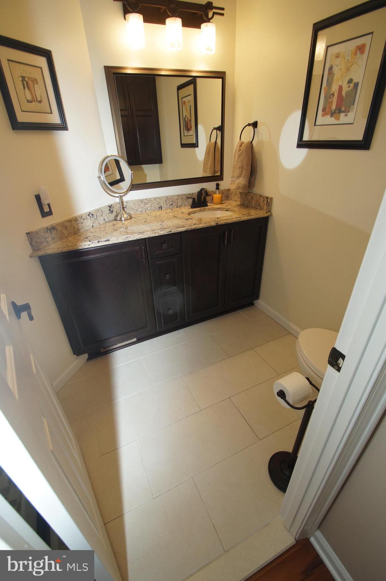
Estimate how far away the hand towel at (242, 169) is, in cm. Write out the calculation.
Edge pixels: (245, 141), (238, 192)
Physical size ≈ 42.3 cm
Size in pixels = √((245 - 238)² + (192 - 141)²) = 51 px
Focal length ≈ 240 px
Distance from the camera = focal length · physical size / size in pixels = 240 · 42.3 / 51 = 199.1 cm
